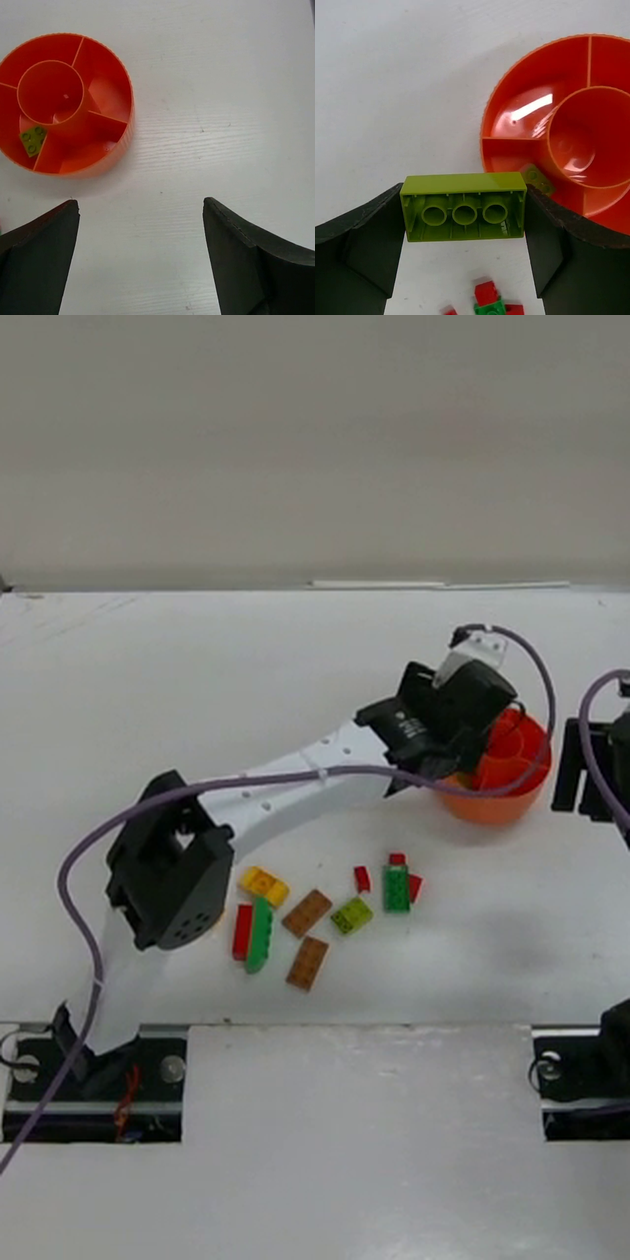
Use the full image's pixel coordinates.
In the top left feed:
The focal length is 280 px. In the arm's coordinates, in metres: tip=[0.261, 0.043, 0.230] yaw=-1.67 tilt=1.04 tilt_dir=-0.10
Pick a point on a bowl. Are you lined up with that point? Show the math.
Bowl: at (122, 136)
Going straight down, the gripper lands at: (146, 210)
Offset right in the image: about -0.021 m
Offset up in the image: about 0.069 m
Image right, in the arm's axes = (cos(yaw), sin(yaw)) = (cos(-1.67), sin(-1.67)) = (-0.099, -0.995)
Image up, in the arm's axes = (-sin(yaw), cos(yaw)) = (0.995, -0.099)
Move = offset right * image right + offset up * image up = -0.021 * (-0.099, -0.995) + 0.069 * (0.995, -0.099) = (0.071, 0.014) m
New position = tip + move = (0.261, 0.043) + (0.071, 0.014) = (0.332, 0.057) m
Length of the move = sqrt(0.071^2 + 0.014^2) = 0.072 m
Lined up (within 0.02 m)? 0.072 >= 0.02, so no
